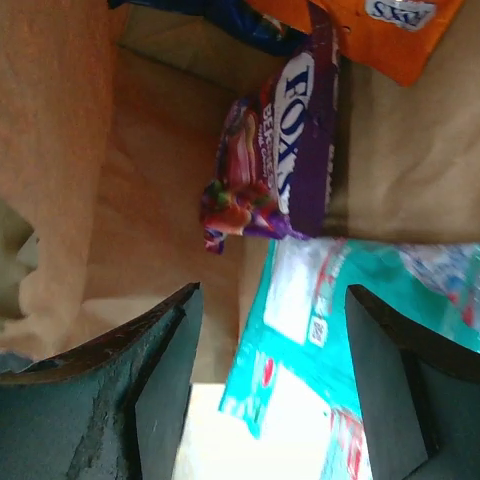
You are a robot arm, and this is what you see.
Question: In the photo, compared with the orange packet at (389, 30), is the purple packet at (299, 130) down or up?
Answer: Down

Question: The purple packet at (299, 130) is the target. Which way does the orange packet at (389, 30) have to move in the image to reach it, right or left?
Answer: Left

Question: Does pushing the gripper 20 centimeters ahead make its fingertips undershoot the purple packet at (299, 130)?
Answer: No

